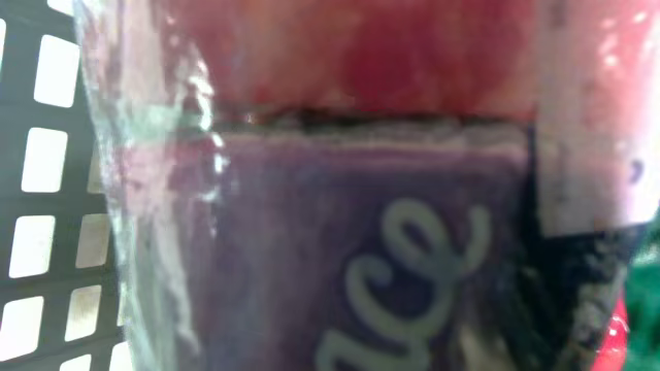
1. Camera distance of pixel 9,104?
Pixel 9,104 has a depth from the camera of 236 mm.
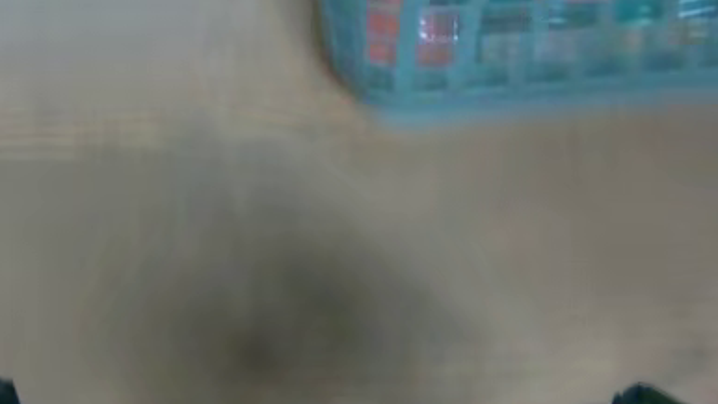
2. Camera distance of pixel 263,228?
Pixel 263,228 has a depth from the camera of 362 mm.
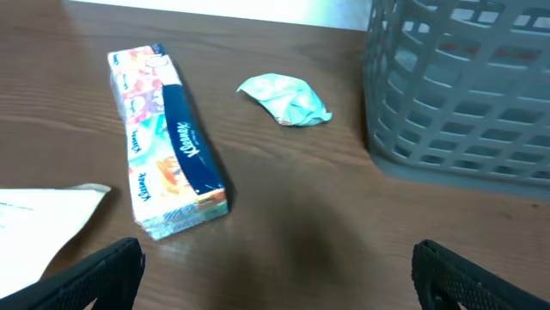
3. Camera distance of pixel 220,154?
Pixel 220,154 has a depth from the camera of 330 mm.
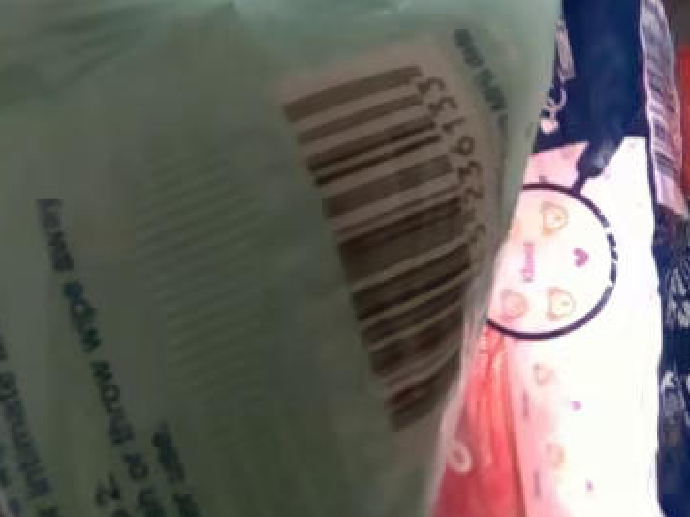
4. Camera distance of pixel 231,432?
Pixel 231,432 has a depth from the camera of 53 mm.
